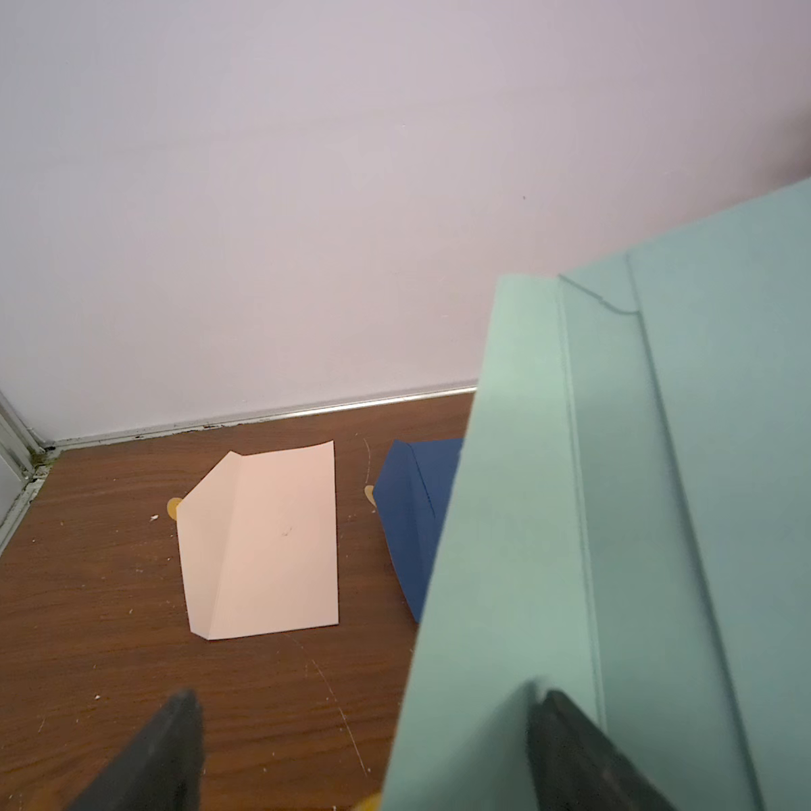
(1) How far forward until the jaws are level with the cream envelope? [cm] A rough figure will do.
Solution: 33 cm
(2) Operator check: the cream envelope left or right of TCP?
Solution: left
